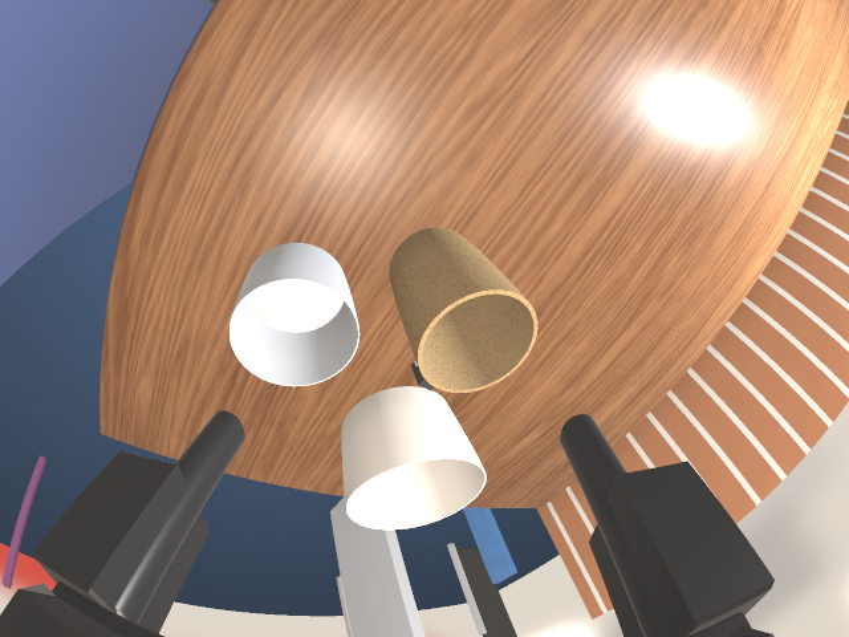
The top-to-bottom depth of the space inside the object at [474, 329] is 4 inches.
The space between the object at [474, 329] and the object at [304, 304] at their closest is 1 inch.
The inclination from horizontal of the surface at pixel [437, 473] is 85 degrees.
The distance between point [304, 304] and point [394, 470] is 9 inches.
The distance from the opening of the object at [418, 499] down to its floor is 4 inches.
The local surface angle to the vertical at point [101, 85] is 0 degrees.
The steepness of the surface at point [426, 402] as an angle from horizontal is 84 degrees.
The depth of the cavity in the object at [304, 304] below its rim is 2 inches.
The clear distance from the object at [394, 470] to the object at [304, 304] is 3 inches.
